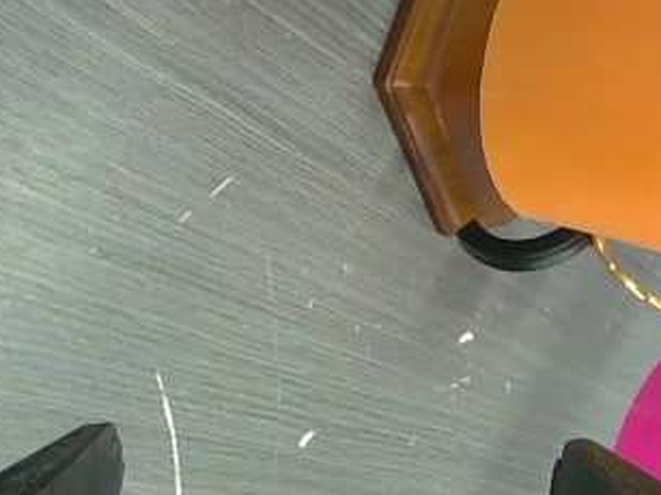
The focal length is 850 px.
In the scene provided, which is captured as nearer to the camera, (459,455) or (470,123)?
(470,123)

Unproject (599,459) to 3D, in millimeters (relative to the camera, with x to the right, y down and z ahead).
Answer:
(41, 32, 124)

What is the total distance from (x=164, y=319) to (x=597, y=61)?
7.54 inches

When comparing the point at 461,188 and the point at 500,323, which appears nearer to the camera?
the point at 461,188

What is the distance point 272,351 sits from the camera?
1.166 ft

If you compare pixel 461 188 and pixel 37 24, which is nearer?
pixel 37 24

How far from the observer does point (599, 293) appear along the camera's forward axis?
20.29 inches

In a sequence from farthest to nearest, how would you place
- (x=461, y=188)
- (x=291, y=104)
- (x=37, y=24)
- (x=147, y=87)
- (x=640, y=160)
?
(x=461, y=188) → (x=291, y=104) → (x=147, y=87) → (x=37, y=24) → (x=640, y=160)

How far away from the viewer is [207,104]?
0.968ft

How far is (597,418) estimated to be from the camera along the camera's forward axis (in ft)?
1.895

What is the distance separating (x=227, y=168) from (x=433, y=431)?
8.44 inches

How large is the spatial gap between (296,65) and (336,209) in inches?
2.51

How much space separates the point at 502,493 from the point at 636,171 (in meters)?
0.398

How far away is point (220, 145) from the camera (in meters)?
0.305

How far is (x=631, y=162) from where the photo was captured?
0.576ft

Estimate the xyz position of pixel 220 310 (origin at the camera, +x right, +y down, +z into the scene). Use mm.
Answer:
(-43, 25, 330)

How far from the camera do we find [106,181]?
28.1 cm

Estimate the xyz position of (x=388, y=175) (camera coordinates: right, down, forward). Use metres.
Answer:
(0.025, -0.030, 0.363)

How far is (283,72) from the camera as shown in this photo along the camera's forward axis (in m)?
0.311

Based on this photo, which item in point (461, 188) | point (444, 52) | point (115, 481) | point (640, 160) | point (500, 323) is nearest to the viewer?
point (115, 481)

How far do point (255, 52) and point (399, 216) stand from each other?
0.108 metres

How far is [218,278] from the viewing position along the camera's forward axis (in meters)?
0.324

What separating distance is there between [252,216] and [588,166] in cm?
16.5
